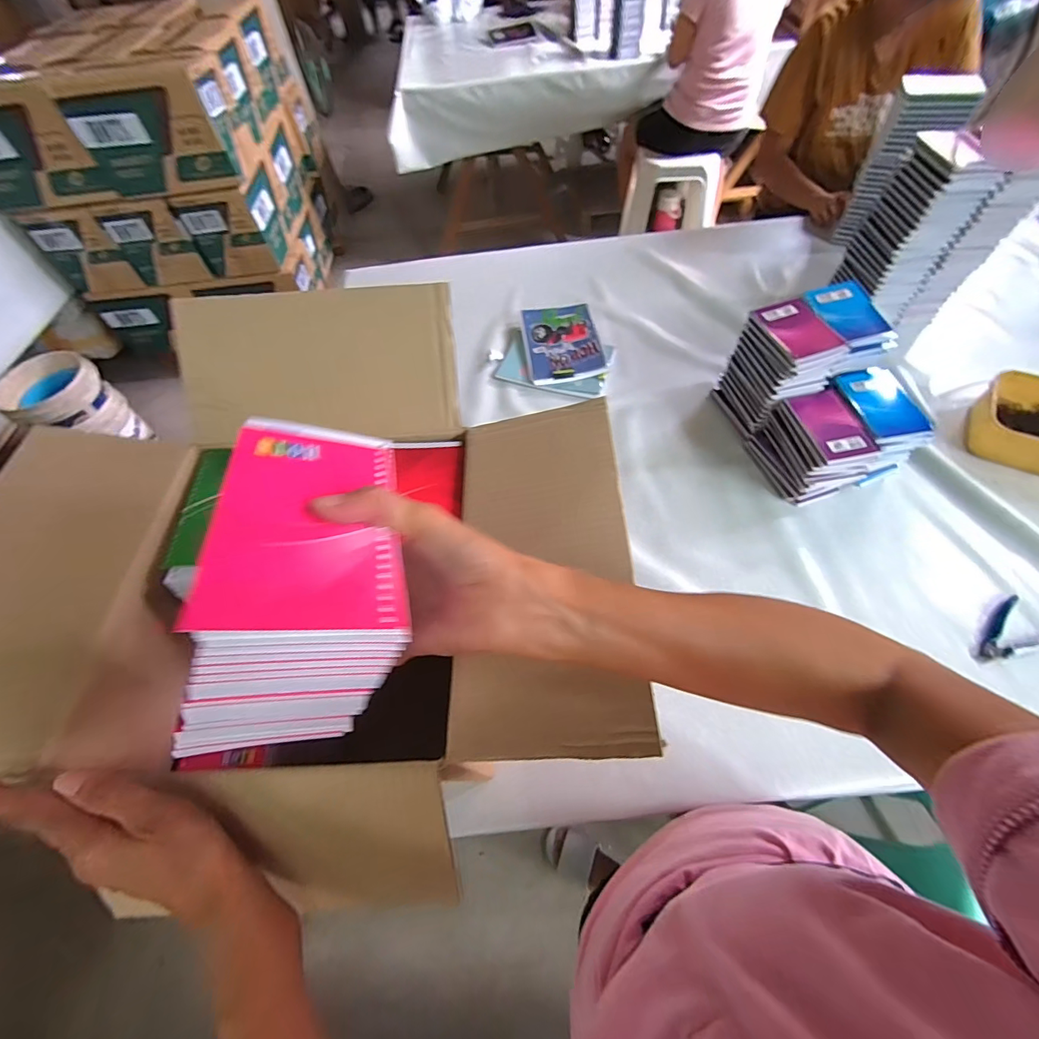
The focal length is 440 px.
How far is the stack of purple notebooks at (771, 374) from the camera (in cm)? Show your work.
Edge pixels: (716, 401), (828, 324)
True span: about 22.9 cm
Span in the image = sqrt((828 - 716)^2 + (401 - 324)^2) = 136 px
Depth = focal length * true span / span in the image = 440 * 22.9 / 136 = 74.1 cm
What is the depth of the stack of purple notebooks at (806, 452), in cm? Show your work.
Edge pixels: (766, 478), (858, 417)
True span: about 17.8 cm
Span in the image = sqrt((858 - 766)^2 + (478 - 417)^2) = 110 px
Depth = focal length * true span / span in the image = 440 * 17.8 / 110 = 71.2 cm
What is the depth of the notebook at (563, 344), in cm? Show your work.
Edge pixels: (524, 349), (600, 339)
True span: about 16.2 cm
Span in the image = sqrt((600 - 524)^2 + (349 - 339)^2) = 77 px
Depth = focal length * true span / span in the image = 440 * 16.2 / 77 = 92.6 cm
